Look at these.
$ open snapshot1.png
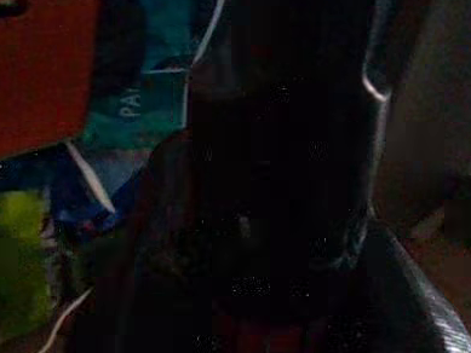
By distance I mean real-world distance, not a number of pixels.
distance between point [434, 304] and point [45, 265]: 33 inches.
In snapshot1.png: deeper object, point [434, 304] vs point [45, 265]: Point [45, 265].
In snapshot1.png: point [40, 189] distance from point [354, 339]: 28 inches.
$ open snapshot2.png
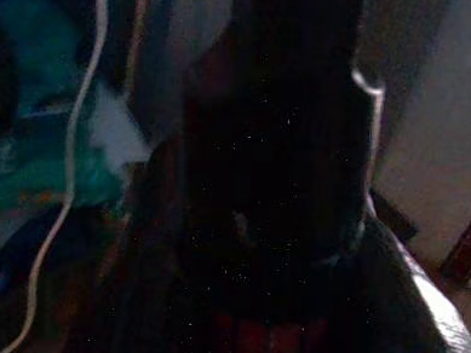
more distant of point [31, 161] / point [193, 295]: Point [31, 161].
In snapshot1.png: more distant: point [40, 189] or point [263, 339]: Point [40, 189].
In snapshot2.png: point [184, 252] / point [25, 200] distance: 23 inches.
